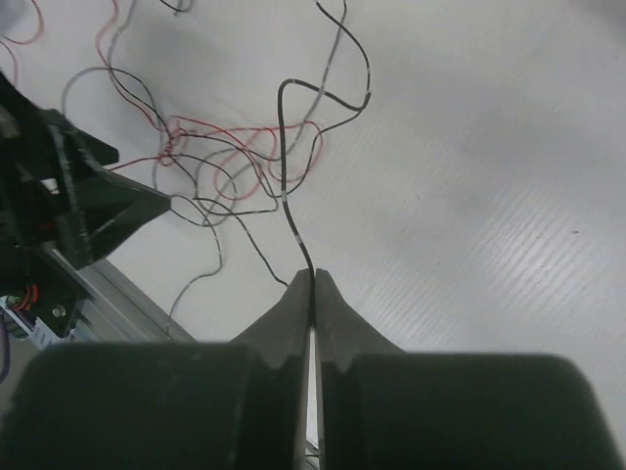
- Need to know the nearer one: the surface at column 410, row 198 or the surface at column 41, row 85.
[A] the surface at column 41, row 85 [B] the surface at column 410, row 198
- B
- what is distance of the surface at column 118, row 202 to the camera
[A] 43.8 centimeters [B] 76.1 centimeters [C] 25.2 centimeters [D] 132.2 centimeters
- C
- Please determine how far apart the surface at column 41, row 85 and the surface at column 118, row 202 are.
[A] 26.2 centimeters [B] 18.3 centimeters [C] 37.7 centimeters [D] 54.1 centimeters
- A
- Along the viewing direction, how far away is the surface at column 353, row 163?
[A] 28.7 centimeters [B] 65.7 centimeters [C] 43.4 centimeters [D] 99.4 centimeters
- A
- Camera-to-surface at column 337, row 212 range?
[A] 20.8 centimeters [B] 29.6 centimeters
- B
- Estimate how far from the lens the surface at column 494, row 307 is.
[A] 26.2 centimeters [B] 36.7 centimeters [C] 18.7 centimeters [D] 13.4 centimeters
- A
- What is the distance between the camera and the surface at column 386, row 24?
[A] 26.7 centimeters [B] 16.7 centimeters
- A
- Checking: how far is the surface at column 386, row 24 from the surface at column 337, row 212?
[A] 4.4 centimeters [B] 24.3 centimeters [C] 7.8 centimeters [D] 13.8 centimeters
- D
